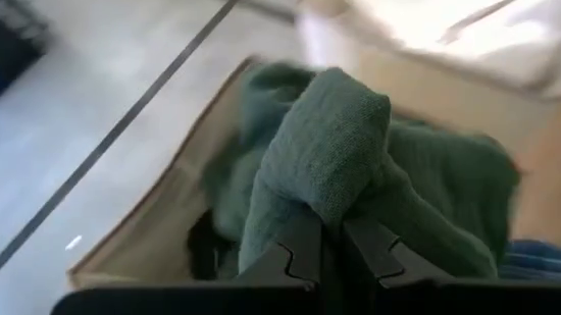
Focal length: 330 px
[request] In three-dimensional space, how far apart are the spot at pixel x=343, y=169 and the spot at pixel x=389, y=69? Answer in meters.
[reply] 0.297 metres
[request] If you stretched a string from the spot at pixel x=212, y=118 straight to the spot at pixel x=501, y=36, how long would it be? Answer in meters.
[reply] 0.310 metres
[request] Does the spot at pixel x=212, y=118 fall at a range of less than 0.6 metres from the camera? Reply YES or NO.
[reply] YES
